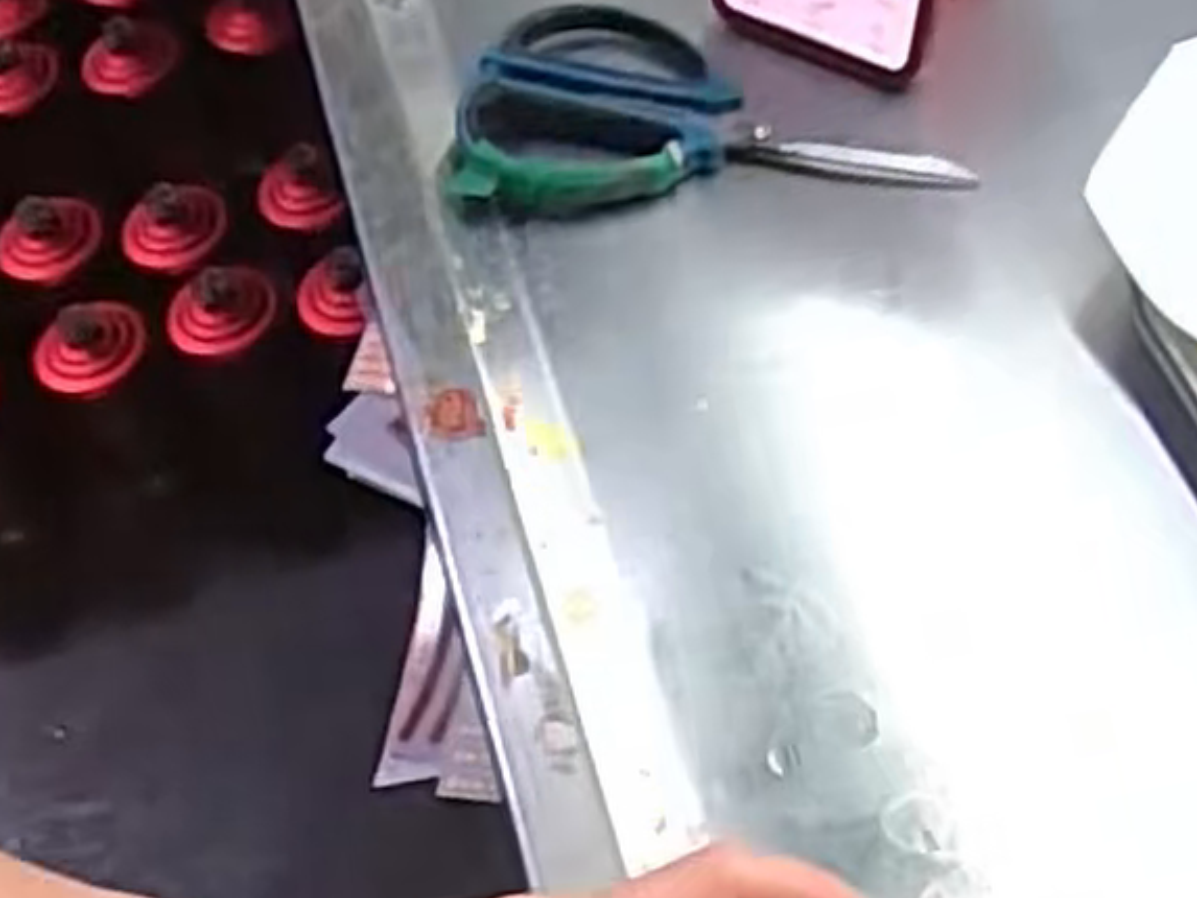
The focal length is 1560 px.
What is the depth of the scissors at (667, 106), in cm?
51.7
